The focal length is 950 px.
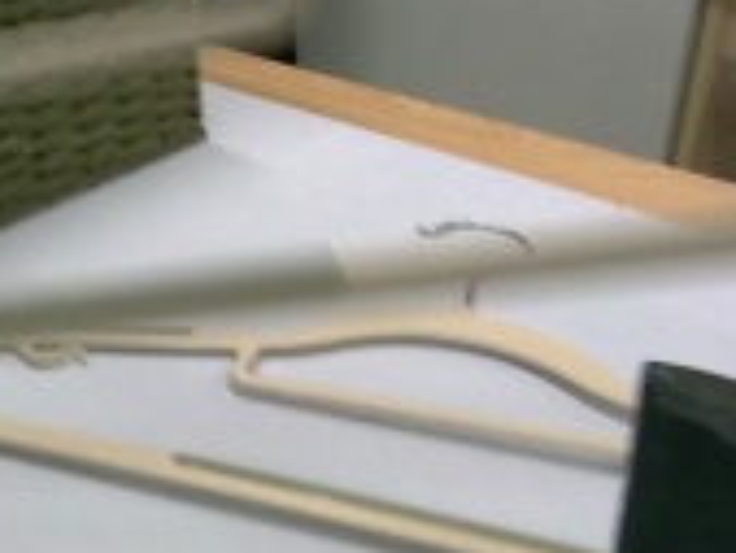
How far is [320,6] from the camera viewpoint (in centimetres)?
182.5

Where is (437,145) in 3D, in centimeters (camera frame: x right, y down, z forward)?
(3.9, -7.7, 59.0)

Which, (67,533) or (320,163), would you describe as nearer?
(67,533)

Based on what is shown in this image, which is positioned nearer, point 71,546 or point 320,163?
point 71,546

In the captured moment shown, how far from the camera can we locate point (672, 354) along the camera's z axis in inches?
14.90

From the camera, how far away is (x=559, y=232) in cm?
45.7

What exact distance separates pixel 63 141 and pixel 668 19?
4.024 ft

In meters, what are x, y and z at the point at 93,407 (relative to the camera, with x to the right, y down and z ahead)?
(-0.103, 0.049, 0.344)

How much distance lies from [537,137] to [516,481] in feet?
1.080

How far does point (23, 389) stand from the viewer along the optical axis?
0.353m

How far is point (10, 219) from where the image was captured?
46.5cm

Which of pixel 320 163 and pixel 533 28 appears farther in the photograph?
pixel 533 28

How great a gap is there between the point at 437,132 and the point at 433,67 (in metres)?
1.180

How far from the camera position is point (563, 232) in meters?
0.457

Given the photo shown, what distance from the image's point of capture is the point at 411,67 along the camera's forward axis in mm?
1777

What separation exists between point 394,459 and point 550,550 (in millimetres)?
62

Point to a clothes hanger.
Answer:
[420, 411]

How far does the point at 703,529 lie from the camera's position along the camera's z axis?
0.290ft
